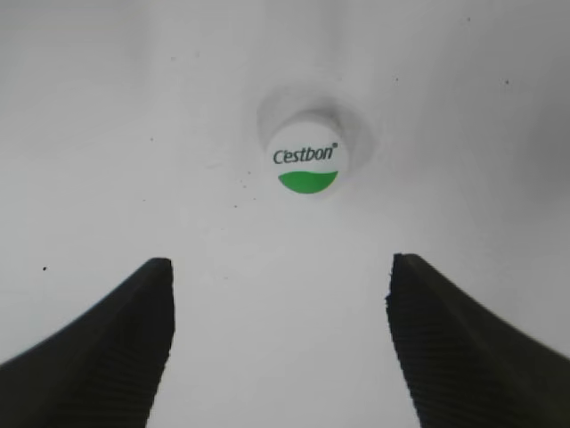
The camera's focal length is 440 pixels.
Input: quick check: pixel (101,318) or pixel (4,18) closer to cam?
Output: pixel (101,318)
Input: Give me the direct distance from pixel (101,318) to the cap at (305,155). Measure in centimeters. No need to be exact.
Output: 8 centimeters
Input: In this picture, how far from the camera is the cap at (305,155)? Measure in centimeters. No need to be exact.
Output: 14 centimeters
Input: Is the camera closer to pixel (50,399) than to pixel (479,196)?
Output: yes
